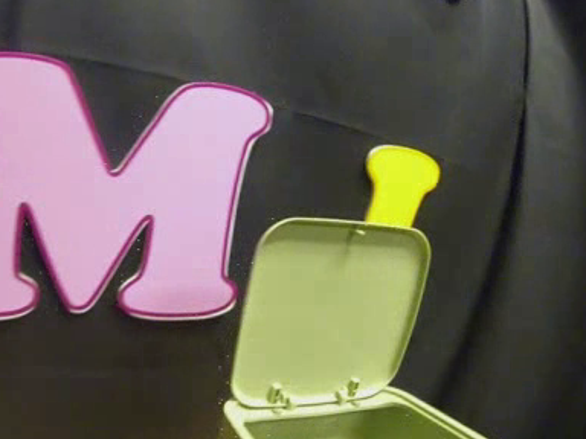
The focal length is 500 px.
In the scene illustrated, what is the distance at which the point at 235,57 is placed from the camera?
0.543m

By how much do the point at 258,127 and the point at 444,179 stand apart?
0.397 metres

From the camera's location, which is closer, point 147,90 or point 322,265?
point 322,265

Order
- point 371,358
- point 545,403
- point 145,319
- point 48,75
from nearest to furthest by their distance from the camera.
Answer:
point 48,75 → point 371,358 → point 145,319 → point 545,403

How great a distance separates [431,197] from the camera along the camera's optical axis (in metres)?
0.805

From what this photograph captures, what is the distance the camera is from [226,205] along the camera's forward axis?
55.5 centimetres

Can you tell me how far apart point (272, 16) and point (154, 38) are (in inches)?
6.55

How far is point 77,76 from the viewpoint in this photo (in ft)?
1.409

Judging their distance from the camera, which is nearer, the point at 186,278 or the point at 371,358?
the point at 371,358

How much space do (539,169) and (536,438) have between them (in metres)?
0.612

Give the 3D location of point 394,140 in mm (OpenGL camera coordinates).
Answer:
(158, 134, -728)

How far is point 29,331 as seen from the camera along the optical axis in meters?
0.449

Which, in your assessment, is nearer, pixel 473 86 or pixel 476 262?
pixel 473 86

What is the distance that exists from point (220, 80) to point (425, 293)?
54.2cm

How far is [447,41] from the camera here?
2.594 ft

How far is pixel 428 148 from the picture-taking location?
78.2 centimetres

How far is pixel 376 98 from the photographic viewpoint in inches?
27.40

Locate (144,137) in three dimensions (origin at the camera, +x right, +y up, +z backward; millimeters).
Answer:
(-150, 98, -482)

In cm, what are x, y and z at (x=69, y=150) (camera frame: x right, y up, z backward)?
(-21.2, 8.1, -43.3)

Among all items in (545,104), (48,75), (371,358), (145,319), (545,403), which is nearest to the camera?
(48,75)

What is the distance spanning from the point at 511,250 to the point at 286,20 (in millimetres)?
696

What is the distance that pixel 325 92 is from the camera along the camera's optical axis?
0.634m

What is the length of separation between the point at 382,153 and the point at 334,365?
372 mm
